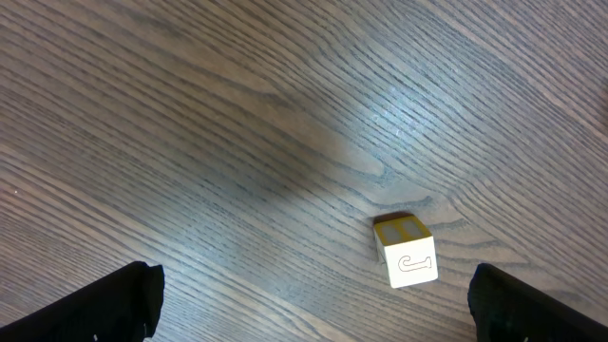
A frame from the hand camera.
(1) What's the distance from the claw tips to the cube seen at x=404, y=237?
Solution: About 10.8 cm straight-line.
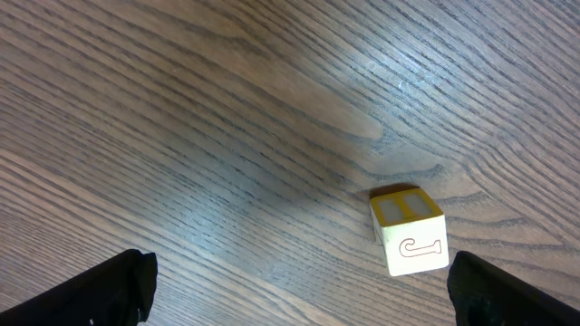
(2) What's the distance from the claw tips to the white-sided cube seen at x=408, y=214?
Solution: About 7.6 cm straight-line.
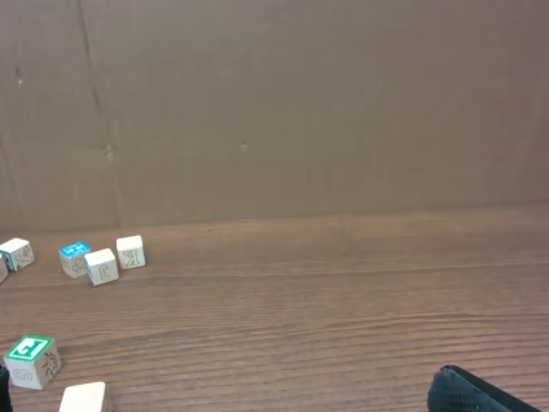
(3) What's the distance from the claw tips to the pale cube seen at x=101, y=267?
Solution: About 41.4 cm straight-line.
